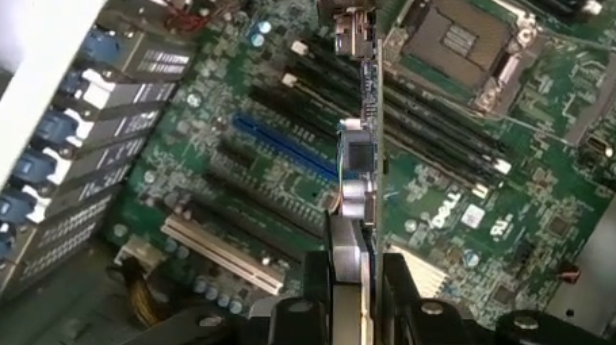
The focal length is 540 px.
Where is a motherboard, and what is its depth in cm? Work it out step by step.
Position in the image: (535, 71)
Endpoints: (205, 19), (594, 228)
Size in the image = √((594 - 205)² + (228 - 19)²) = 442 px
Actual size ≈ 28.9 cm
Depth = focal length × actual size / size in the image = 540 × 28.9 / 442 = 35.3 cm
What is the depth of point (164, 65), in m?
0.292
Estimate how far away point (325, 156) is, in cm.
34.7
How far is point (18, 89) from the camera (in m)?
0.197
